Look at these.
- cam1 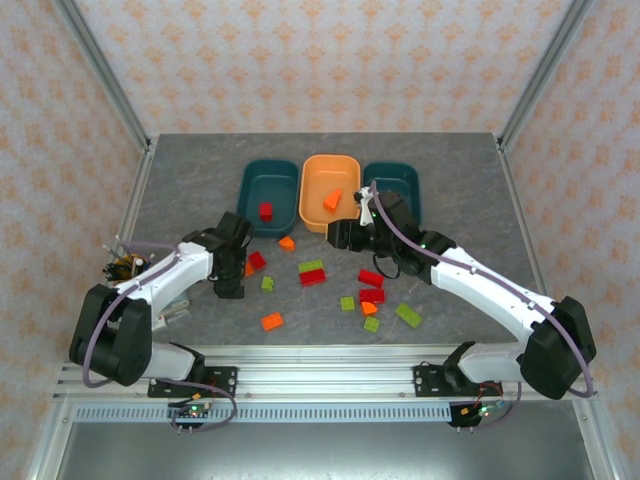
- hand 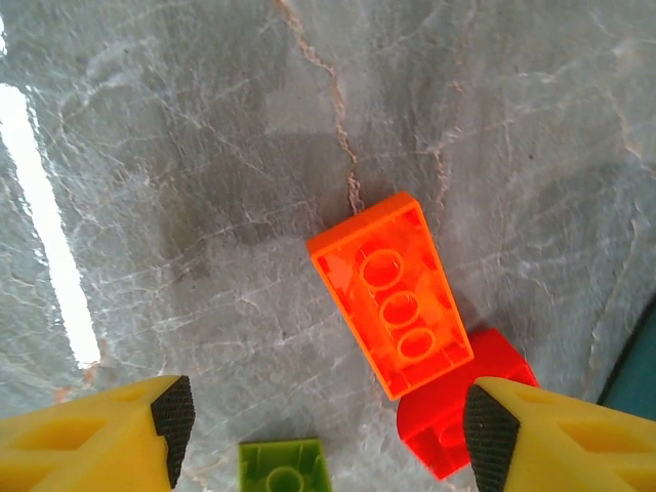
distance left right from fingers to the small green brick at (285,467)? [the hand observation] Left 16 millimetres
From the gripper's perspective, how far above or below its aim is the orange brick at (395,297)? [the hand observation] Up 7 millimetres
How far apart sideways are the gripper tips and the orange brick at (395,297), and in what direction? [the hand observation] Right 19 millimetres
